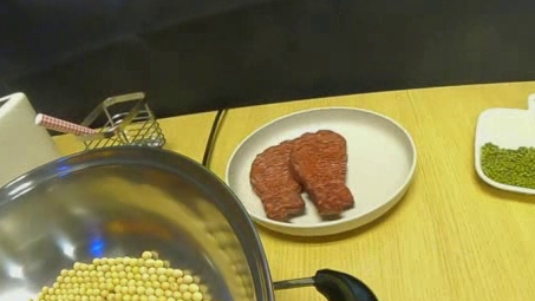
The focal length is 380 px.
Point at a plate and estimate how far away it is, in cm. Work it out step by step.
Location: (382, 148)
Edge pixels: (226, 171), (412, 171)
Size in pixels = 412 - 226 = 186 px
Real size ≈ 20.6 cm
Depth = focal length · real size / size in pixels = 380 · 20.6 / 186 = 42.1 cm
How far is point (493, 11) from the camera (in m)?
0.49
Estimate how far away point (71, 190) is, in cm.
23.3
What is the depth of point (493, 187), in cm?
37.0
